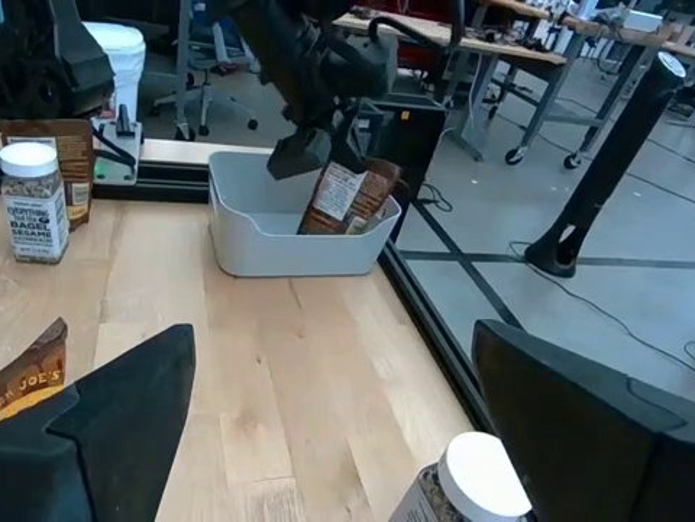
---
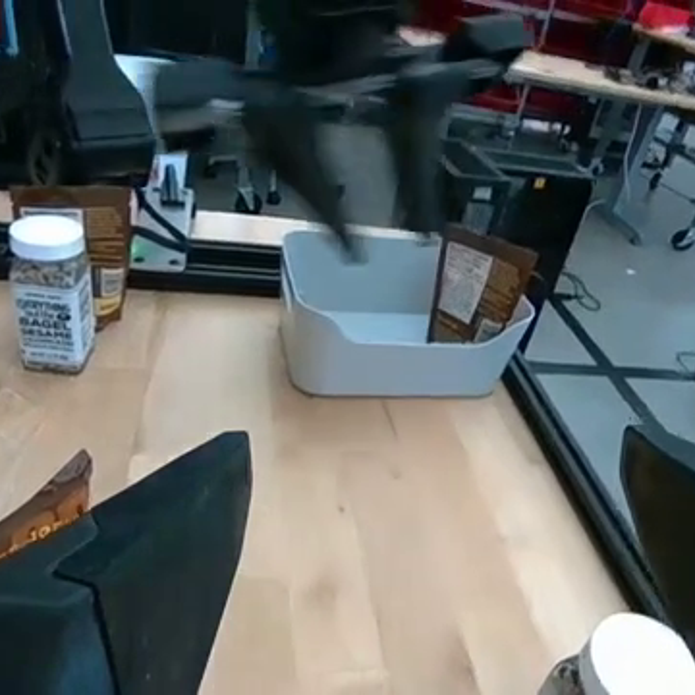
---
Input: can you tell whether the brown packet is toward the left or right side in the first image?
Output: left
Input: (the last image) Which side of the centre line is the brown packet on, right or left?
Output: right
